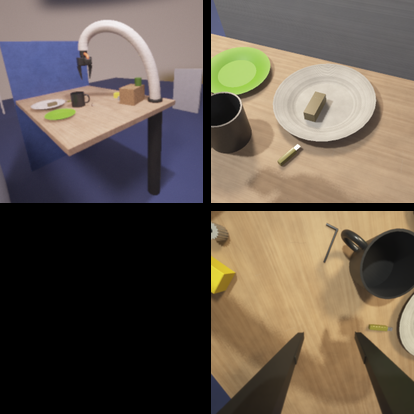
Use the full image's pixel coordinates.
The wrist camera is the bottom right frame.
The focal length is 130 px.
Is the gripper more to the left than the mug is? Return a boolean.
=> true
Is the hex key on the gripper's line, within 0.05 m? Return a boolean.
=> false
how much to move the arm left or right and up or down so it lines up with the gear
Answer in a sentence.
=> To line the gripper up with the gear, it should move 0.179 m left and 0.113 m up.
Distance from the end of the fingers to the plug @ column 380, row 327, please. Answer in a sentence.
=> The plug @ column 380, row 327 is located 0.198 m from the end effector's fingertips.
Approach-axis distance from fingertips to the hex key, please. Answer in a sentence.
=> To be level with the hex key, the gripper must still advance 0.150 m.
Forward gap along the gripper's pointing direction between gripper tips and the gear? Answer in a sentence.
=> The gear lies ahead of the gripper tips, along the gripper axis, by 0.127 m.
